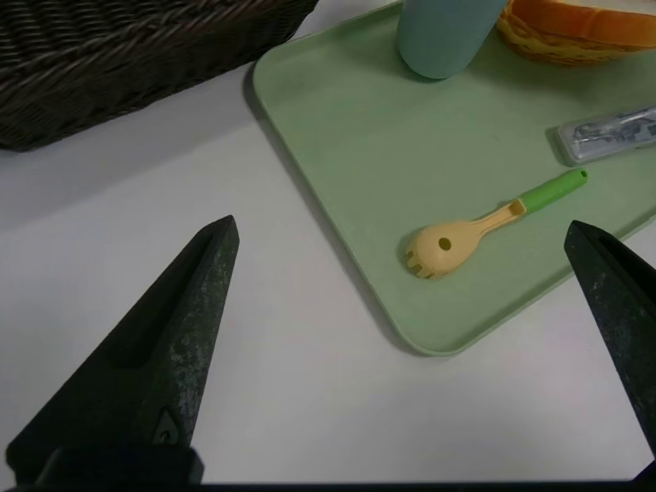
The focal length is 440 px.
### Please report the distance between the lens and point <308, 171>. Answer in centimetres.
33.3 centimetres.

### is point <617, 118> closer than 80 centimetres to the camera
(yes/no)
Yes.

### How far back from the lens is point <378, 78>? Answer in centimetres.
36.1 centimetres.

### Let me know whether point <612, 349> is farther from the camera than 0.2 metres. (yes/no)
No.

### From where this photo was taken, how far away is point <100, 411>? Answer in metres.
0.068 metres.

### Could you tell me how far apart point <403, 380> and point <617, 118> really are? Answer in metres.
0.287 metres.

